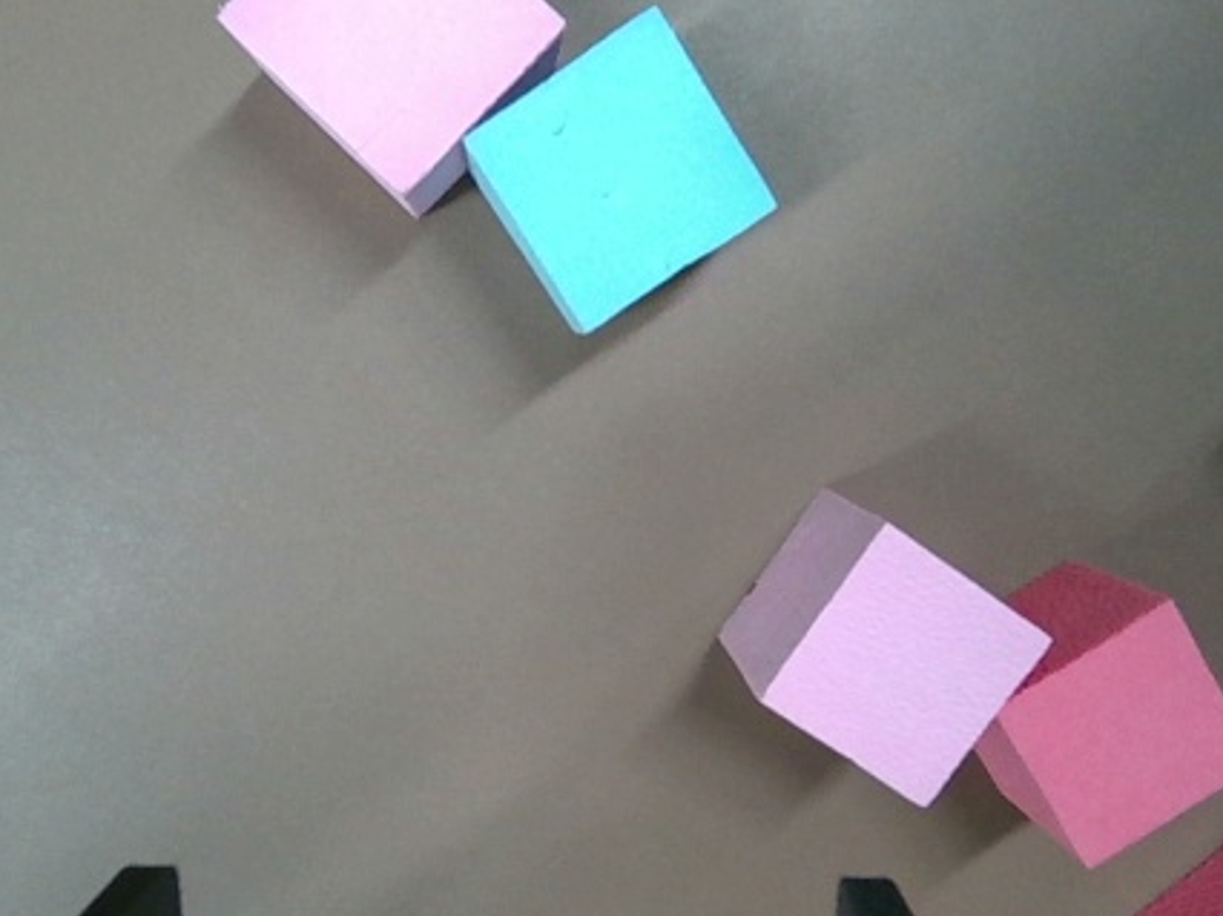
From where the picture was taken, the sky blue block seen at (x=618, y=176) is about 28 cm away.
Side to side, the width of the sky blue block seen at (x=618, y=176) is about 6 cm.
